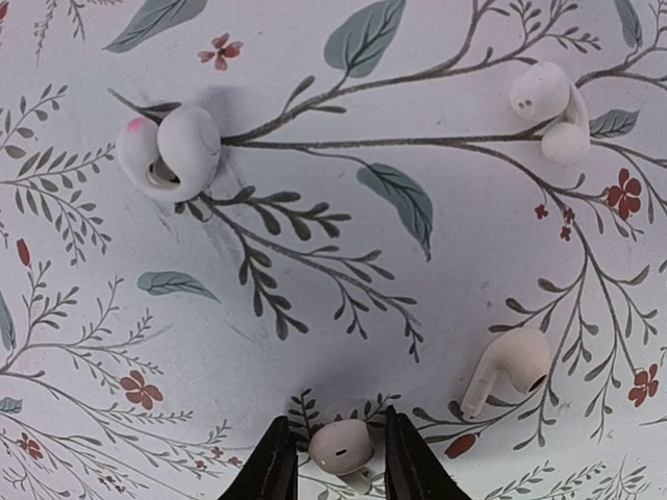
Camera distance of point 53,338? Give it in cm.
Answer: 9.3 cm
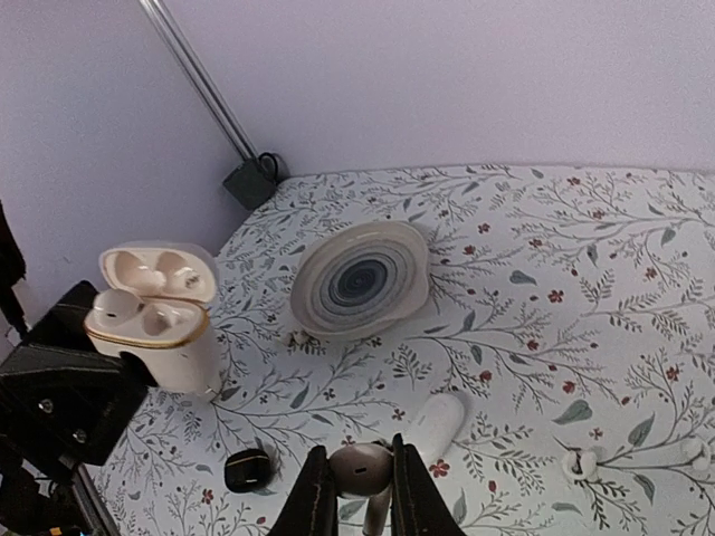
Camera distance of point 524,249? Give it in cm.
Answer: 40.5 cm
